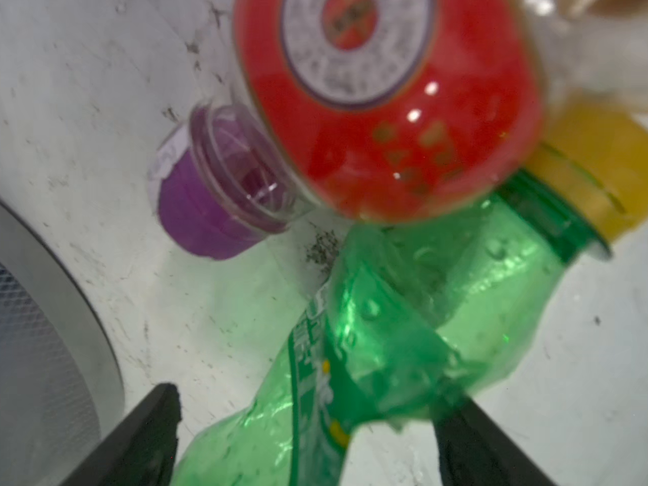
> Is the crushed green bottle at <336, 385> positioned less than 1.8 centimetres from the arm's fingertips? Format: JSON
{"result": false}
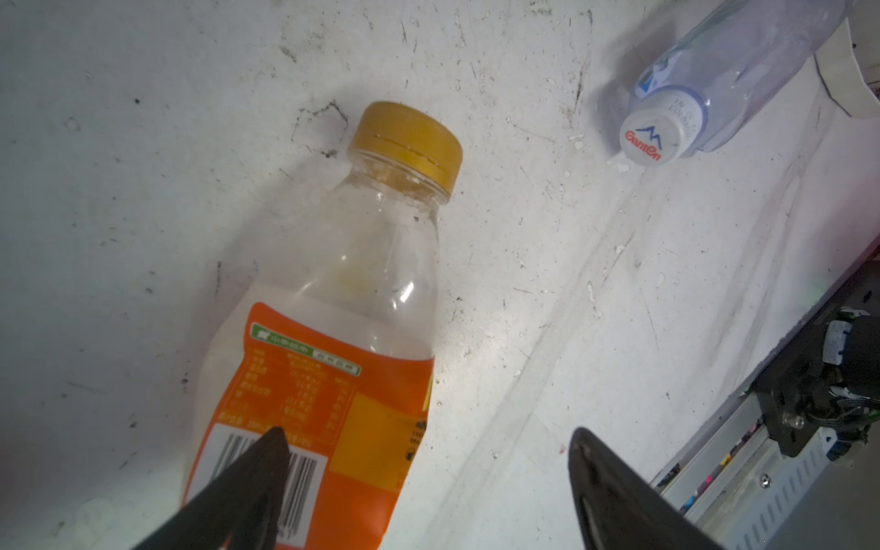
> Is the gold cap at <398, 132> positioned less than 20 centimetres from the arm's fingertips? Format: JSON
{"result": true}
